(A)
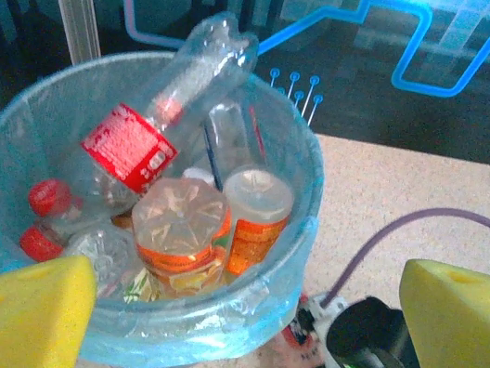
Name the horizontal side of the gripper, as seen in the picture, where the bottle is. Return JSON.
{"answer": "left"}
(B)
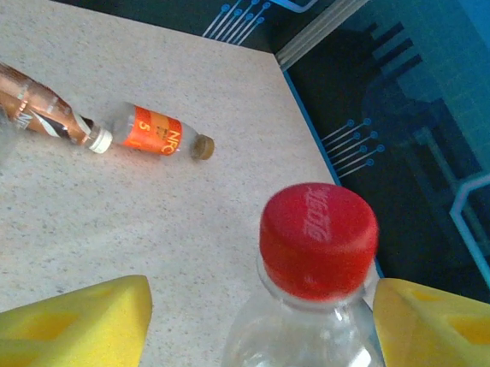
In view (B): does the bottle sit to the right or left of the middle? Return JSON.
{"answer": "left"}
